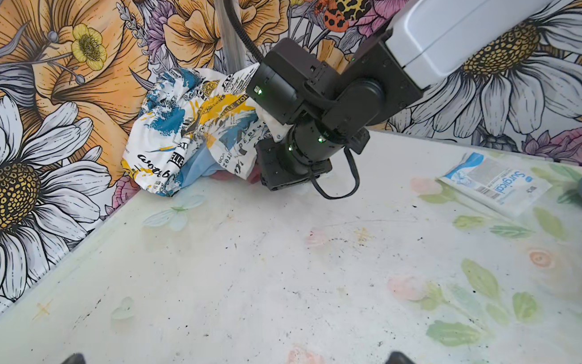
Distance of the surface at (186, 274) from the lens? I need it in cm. ~42.4 cm.
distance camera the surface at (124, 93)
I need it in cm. ~52.6 cm.
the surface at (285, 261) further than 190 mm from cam Yes.
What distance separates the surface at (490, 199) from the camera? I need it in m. ~0.495 m.
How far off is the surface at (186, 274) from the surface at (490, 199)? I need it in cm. ~45.8 cm.
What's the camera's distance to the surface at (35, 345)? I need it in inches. ~13.7 in.
